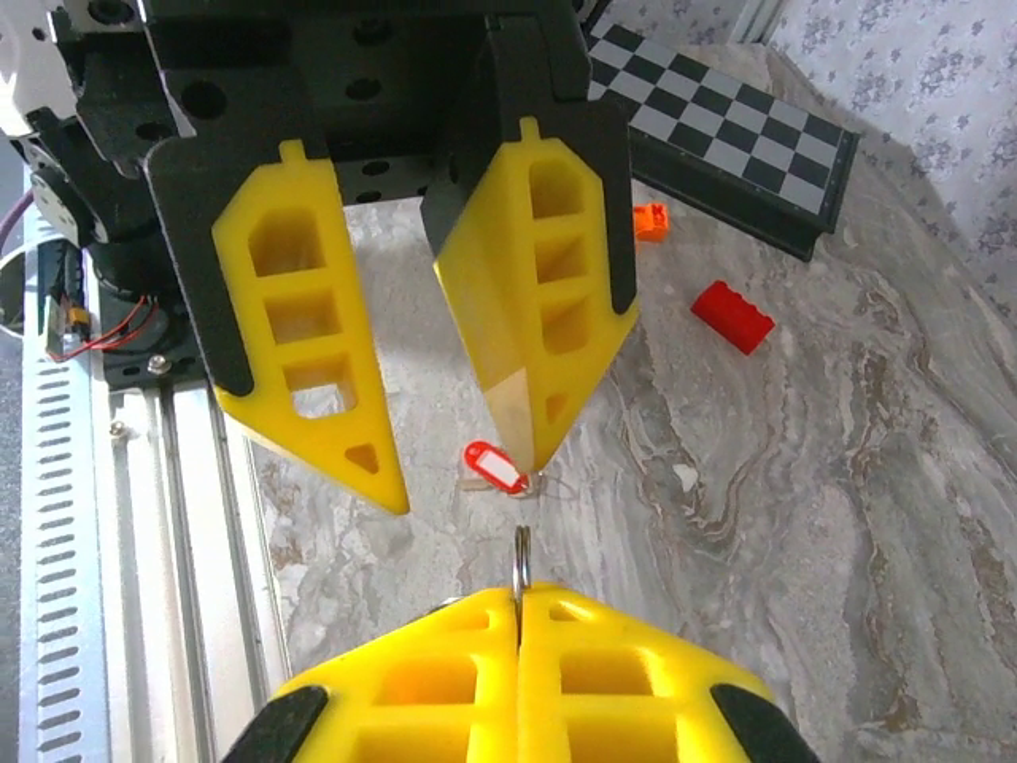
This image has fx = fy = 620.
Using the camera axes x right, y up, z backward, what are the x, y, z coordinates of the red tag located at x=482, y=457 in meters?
(-0.020, -0.052, -0.434)
